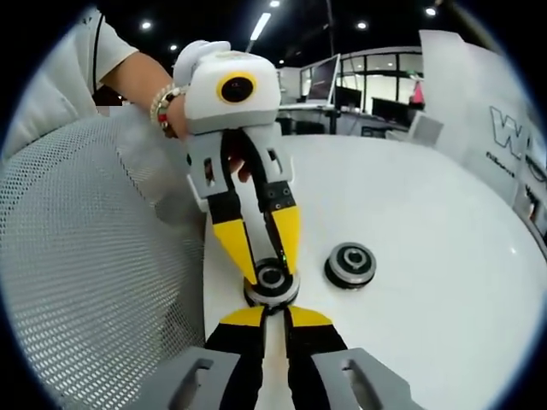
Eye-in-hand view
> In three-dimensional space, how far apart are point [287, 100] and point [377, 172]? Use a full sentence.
Point [287, 100] and point [377, 172] sit about 470.8 cm from each other.
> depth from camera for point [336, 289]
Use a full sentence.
The range from the camera to point [336, 289] is 13.6 cm.
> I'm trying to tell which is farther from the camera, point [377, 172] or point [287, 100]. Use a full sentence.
Between point [377, 172] and point [287, 100], the greater distance from the camera belongs to point [287, 100].
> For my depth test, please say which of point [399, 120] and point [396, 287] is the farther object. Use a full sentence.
When point [399, 120] and point [396, 287] are compared by camera distance, the farther is point [399, 120].
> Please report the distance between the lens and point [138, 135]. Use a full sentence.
The z-distance from the camera to point [138, 135] is 19.0 cm.
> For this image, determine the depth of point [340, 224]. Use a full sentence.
The camera sees point [340, 224] at a depth of 20.3 cm.
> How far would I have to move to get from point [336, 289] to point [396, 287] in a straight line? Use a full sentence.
distance from point [336, 289] to point [396, 287] is roughly 6.0 cm
